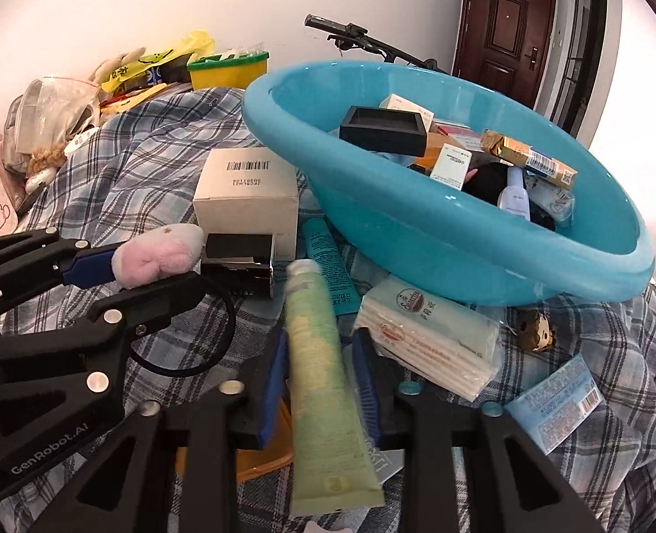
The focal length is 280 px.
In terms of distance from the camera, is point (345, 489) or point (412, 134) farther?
point (412, 134)

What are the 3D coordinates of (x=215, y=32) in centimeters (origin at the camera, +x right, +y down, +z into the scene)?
(-31.8, -68.0, 55.0)

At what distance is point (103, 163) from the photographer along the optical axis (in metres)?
0.260

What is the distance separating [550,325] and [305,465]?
0.178 meters

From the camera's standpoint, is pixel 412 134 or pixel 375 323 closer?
pixel 375 323

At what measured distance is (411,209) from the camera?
78 millimetres

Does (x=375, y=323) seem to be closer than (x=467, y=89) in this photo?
Yes

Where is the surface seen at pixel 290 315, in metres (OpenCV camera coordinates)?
(-0.016, 0.021, 0.120)

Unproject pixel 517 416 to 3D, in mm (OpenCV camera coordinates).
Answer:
(100, 78, 106)

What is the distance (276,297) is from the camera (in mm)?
166

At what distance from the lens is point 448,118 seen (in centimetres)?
29.1

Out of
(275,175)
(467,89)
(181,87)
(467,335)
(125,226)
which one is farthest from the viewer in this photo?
(181,87)

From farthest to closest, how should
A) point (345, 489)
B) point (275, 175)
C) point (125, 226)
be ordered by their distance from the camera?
point (125, 226) → point (275, 175) → point (345, 489)

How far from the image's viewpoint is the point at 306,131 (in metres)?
0.099

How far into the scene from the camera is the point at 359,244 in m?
0.172

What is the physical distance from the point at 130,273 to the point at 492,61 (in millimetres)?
4103

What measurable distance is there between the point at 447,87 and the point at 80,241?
0.388 m

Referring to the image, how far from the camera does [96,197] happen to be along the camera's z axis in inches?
8.83

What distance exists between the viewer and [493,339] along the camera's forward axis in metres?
0.127

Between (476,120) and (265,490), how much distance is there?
39.9 centimetres

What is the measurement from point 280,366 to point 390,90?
1.060 ft

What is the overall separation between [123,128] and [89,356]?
1.265 feet

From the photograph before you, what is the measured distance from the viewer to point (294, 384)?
0.334 ft
